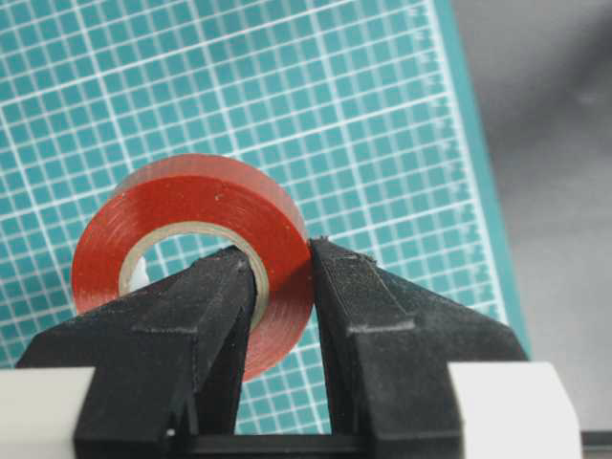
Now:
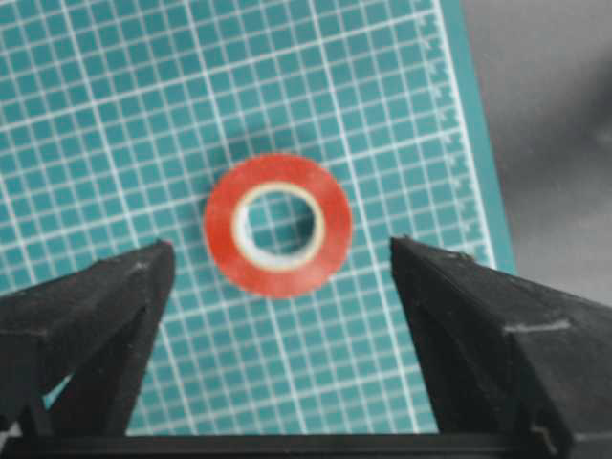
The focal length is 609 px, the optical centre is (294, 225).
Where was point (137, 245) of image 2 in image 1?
hidden
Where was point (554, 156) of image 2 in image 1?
[538, 117]
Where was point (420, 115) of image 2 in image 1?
[409, 80]
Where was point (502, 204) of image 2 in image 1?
[489, 164]
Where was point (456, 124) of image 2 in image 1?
[443, 89]
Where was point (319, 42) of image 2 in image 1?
[310, 13]
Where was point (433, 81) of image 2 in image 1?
[420, 48]
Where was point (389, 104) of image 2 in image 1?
[380, 70]
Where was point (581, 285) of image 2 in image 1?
[567, 241]
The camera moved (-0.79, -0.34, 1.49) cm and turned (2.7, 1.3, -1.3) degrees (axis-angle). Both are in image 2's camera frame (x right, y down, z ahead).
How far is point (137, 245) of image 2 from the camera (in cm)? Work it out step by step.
Same point in image 1: hidden, so can't triangulate
Estimated depth ≈ 27.5 cm
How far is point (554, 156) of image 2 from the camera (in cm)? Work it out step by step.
Same point in image 1: (538, 117)
Lens distortion: small
Corrected for the turn = (538, 117) rotated by (-2.7, -1.3, 1.3) degrees = (522, 152)
Disparity in x = 522 - 554 = -32 px
Pixels from centre = 522 - 294 = 228 px
Depth = (focal length * move right - pixels from centre * move ahead) / disparity = (609 * (-0.79) - 228 * 1.49) / (-32) = (-481.11 - 339.72) / (-32) = -820.83 / (-32) = 25.7 cm
